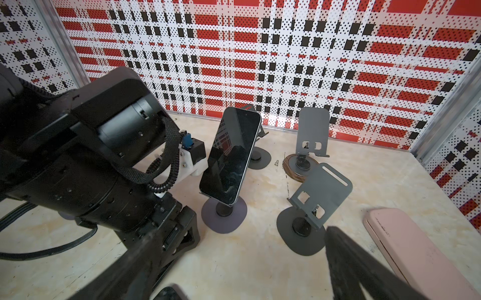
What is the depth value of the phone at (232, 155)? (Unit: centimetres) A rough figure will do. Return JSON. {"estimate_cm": 28}
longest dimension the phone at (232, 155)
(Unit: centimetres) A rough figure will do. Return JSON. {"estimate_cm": 15}
